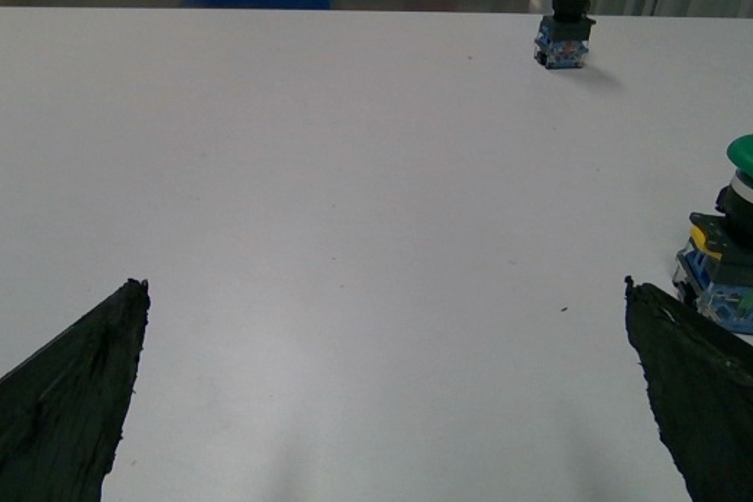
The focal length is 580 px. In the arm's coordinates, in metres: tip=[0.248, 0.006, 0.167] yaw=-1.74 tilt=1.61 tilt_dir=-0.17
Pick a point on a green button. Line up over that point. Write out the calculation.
Green button: at (745, 235)
Going straight down, the gripper lands: below the picture
Gap right in the picture ≈ 0.144 m
Gap up in the picture ≈ 0.098 m
Picture right, in the arm's axes = (cos(yaw), sin(yaw)) = (cos(-1.74), sin(-1.74)) = (-0.168, -0.986)
Picture up, in the arm's axes = (-sin(yaw), cos(yaw)) = (0.986, -0.168)
Move = gap right × picture right + gap up × picture up = 0.144 × (-0.168, -0.986) + 0.098 × (0.986, -0.168) = (0.072, -0.158) m
Goal = tip + move = (0.248, 0.006) + (0.072, -0.158) = (0.320, -0.152) m
Length of the move = √(0.072² + (-0.158)²) = 0.174 m
Already lined up (within 0.02 m)? 0.174 ≥ 0.02, so no
